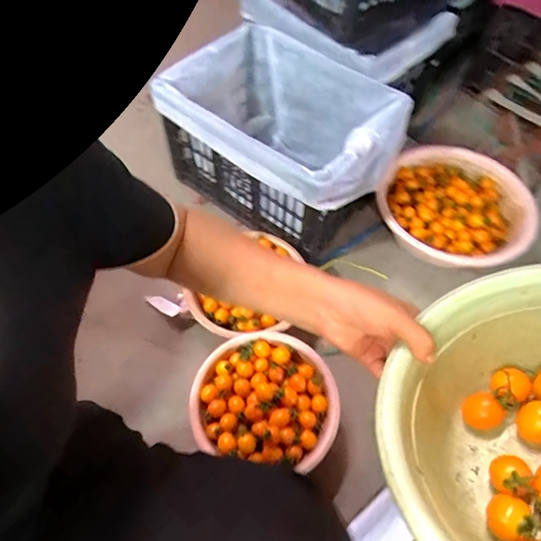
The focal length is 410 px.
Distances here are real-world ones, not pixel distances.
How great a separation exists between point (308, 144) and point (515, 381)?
89.3 centimetres

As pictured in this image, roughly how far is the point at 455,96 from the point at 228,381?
1436 millimetres

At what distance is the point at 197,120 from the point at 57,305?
2.198 ft

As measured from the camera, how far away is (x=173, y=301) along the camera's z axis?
0.93 m

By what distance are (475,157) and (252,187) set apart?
574 millimetres

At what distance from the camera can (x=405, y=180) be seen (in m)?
1.08

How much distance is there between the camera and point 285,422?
2.320 feet

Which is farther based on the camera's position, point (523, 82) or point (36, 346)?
point (523, 82)

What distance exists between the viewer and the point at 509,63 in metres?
1.15

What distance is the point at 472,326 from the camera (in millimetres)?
364

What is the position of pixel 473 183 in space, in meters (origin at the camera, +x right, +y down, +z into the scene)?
(0.535, -0.230, 1.082)

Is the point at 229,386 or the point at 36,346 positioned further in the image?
the point at 229,386

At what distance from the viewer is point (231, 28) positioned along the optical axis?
105.9 cm

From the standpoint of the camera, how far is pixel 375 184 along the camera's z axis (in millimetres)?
941

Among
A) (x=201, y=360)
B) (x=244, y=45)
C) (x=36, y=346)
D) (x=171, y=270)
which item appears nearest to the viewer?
(x=36, y=346)

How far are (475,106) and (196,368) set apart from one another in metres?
1.32

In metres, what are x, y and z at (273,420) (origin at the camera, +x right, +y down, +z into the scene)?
(0.006, 0.259, 0.710)

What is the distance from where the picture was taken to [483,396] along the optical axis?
365 millimetres

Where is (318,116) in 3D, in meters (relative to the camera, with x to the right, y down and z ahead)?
(0.127, -0.402, 1.073)

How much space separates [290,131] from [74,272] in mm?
909

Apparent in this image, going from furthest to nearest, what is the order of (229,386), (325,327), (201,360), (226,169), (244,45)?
(244,45)
(226,169)
(201,360)
(229,386)
(325,327)

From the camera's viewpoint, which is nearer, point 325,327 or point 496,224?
point 325,327

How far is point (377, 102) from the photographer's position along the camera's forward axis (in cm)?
92.5
